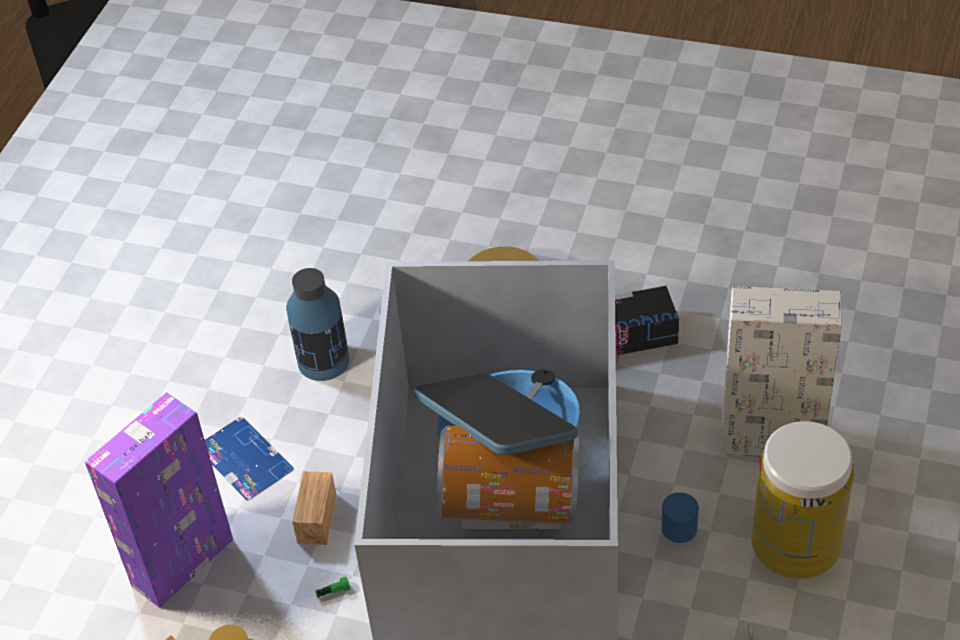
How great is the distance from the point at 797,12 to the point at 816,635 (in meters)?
2.16

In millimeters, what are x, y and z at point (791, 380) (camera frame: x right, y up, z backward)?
(267, -52, -1453)

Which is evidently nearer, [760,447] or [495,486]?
[495,486]

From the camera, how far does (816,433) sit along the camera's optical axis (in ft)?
4.55

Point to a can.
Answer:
(506,481)

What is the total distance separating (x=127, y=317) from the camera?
1699 mm

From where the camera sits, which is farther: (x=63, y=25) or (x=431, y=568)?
(x=63, y=25)

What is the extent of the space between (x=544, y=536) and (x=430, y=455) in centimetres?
13.9

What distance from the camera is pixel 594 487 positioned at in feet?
4.99

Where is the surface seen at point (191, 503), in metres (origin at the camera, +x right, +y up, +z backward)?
(-0.243, -0.155, -1.429)

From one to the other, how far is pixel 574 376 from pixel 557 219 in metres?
0.23

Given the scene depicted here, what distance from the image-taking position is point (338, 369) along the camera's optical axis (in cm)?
162.5

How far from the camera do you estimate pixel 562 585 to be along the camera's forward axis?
1319 millimetres

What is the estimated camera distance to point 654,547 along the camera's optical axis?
4.846 ft

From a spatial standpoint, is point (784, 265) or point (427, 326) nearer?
point (427, 326)

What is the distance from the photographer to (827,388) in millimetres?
1455

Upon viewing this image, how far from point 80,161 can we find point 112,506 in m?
0.60

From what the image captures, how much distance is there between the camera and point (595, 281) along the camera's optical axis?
4.890 feet

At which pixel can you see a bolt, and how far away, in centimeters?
(334, 587), 145.7 centimeters
